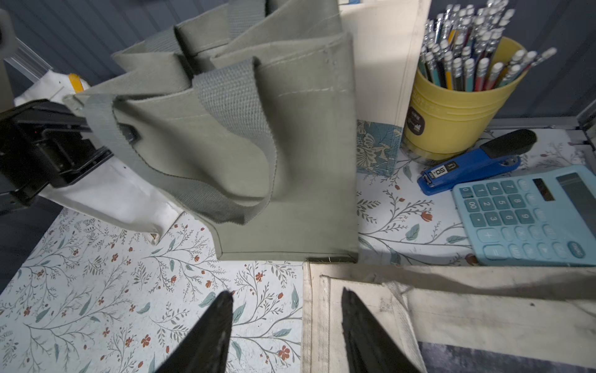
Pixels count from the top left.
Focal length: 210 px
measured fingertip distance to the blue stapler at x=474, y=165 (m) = 0.368
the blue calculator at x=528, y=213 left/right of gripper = right
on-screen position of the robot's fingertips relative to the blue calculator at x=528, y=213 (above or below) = below
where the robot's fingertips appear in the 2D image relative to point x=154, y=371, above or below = above
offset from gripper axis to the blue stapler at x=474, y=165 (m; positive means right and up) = [0.281, -0.031]
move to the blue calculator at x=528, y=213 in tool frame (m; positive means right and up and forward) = [0.329, -0.076, 0.180]
